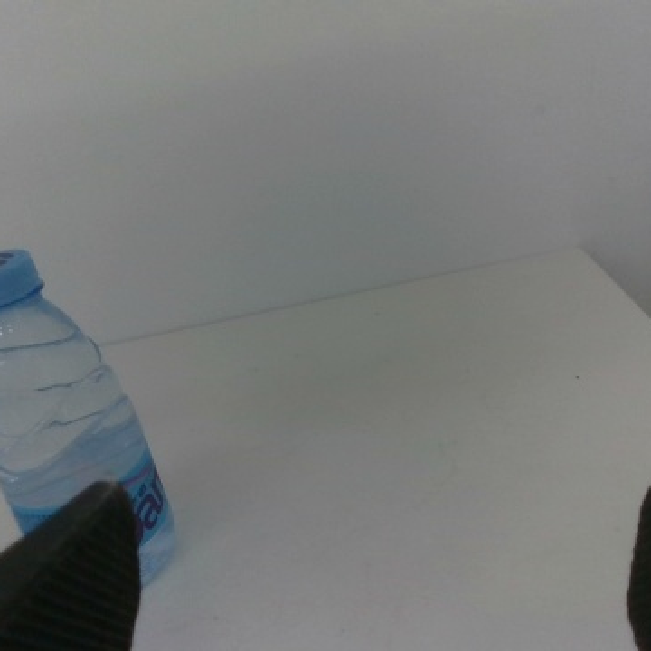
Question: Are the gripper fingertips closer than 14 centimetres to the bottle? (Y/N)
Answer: N

